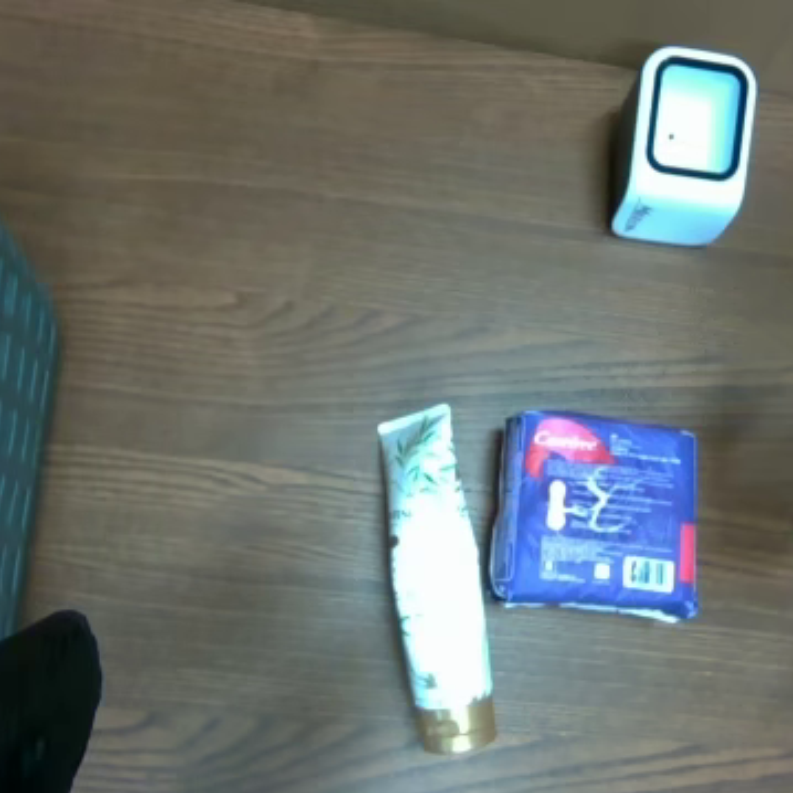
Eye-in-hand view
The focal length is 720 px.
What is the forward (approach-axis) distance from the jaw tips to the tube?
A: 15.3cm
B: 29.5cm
B: 29.5cm
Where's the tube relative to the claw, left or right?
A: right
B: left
B: left
